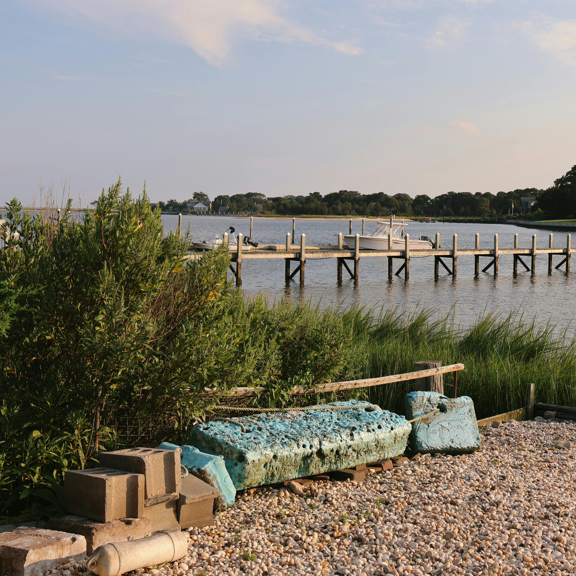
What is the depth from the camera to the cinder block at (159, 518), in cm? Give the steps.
Edge pixels: (142, 516), (176, 511)
Real span across the view ≈ 19.9 cm
Span in pixels = √((176 − 142)² + (516 − 511)²) = 34 px
Focal length ≈ 650 px
Distance from the camera = focal length × real span ÷ span in pixels = 650 × 19.9 ÷ 34 = 380.4 cm
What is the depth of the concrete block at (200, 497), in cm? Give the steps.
Edge pixels: (188, 473), (188, 527)
Real span across the view ≈ 33.6 cm
Span in pixels = 527 − 473 = 54 px
Distance from the camera = focal length × real span ÷ span in pixels = 650 × 33.6 ÷ 54 = 404.4 cm
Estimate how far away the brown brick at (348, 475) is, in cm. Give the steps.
Edge pixels: (328, 474), (366, 475)
Real span across the view ≈ 29.2 cm
Span in pixels = √((366 − 328)² + (475 − 474)²) = 38 px
Distance from the camera = focal length × real span ÷ span in pixels = 650 × 29.2 ÷ 38 = 499.5 cm
